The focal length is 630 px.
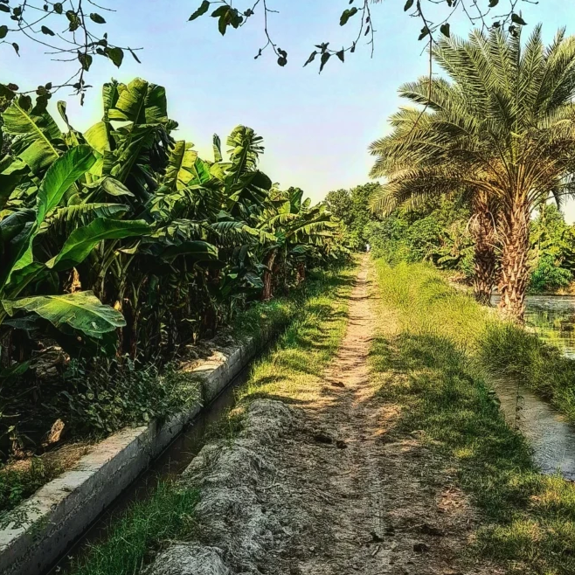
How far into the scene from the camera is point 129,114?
7.87 m

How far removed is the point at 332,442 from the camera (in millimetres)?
6514

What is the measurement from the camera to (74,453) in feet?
19.0

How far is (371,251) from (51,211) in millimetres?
56073

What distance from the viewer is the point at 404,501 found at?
16.5 feet

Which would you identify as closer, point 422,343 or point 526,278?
point 422,343

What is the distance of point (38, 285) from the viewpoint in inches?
233

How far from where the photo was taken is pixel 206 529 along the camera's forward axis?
4.28 metres

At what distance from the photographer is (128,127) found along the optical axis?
746 cm

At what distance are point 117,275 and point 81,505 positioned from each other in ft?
10.9

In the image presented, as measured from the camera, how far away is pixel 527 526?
4.33 meters

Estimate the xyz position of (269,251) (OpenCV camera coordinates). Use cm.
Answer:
(-50, -103, 1770)

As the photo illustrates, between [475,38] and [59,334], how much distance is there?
38.0 feet

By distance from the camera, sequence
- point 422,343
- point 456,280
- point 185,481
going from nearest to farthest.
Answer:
point 185,481 < point 422,343 < point 456,280

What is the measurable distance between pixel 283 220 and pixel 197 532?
13701 millimetres

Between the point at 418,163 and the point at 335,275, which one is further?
the point at 335,275

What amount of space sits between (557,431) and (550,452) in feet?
2.90

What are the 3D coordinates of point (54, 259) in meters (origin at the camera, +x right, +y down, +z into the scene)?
(-1.94, -0.23, 5.30)

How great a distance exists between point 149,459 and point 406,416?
111 inches

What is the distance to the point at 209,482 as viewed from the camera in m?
5.10

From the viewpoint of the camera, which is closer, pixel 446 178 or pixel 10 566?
pixel 10 566

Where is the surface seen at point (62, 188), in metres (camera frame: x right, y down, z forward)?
(-1.79, -0.79, 5.04)

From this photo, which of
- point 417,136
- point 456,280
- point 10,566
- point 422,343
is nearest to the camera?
point 10,566
